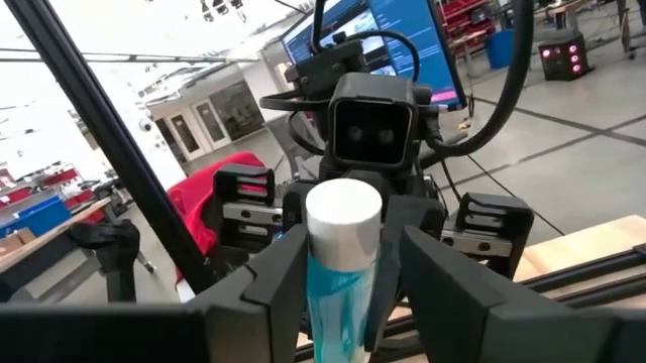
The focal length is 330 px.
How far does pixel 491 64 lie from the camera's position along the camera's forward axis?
553.7cm

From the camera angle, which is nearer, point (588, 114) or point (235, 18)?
point (588, 114)

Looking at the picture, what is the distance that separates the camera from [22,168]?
3.976 meters

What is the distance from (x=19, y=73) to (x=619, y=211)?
5734 mm

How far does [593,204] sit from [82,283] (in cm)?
443.8

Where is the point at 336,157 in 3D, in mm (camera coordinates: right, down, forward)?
(8, -15, 199)

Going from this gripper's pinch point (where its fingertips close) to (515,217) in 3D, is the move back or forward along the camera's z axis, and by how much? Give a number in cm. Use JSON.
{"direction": "forward", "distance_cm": 6.6}

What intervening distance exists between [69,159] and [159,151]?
1230 mm

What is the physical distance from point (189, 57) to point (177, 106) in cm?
69.3

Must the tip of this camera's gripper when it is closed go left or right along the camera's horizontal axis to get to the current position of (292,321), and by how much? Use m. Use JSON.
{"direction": "left", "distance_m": 0.018}

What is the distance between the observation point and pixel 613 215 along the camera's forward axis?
1.828 m

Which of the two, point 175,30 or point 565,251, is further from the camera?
point 175,30

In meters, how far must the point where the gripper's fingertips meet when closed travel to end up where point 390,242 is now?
0.049

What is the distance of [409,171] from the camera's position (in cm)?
19.6

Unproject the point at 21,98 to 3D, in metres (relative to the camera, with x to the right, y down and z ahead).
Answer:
(-3.556, -0.995, 3.830)

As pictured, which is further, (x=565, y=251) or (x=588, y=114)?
(x=588, y=114)

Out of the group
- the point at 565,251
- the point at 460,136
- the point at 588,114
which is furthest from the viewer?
the point at 460,136

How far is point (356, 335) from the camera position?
4.40 inches

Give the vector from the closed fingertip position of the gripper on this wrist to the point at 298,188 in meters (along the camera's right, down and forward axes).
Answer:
(-0.024, -0.015, 0.070)

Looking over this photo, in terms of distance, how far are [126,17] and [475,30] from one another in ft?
17.113

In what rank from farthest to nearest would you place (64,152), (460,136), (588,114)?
(64,152) > (460,136) > (588,114)

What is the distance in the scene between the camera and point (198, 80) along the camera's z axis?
15.457 ft

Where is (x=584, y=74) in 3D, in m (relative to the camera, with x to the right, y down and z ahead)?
(3.235, -1.340, 4.002)

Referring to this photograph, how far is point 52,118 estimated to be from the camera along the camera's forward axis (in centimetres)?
407.4

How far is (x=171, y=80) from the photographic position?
456.2 centimetres

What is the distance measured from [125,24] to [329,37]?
3706mm

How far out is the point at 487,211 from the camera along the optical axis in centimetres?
18.2
